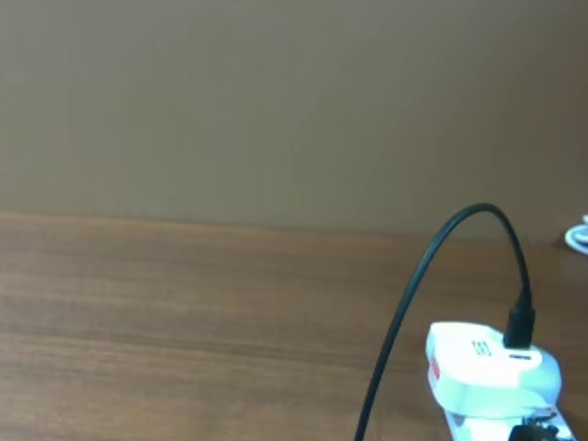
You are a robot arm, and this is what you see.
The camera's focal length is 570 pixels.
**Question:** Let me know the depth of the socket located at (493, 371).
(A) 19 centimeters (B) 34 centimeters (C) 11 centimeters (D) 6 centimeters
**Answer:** (B)

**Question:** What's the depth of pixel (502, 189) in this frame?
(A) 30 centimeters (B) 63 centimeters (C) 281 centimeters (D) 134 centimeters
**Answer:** (B)

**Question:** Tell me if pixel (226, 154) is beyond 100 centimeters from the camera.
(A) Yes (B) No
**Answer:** (B)

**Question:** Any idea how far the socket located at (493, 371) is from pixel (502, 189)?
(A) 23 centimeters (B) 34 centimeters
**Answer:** (B)

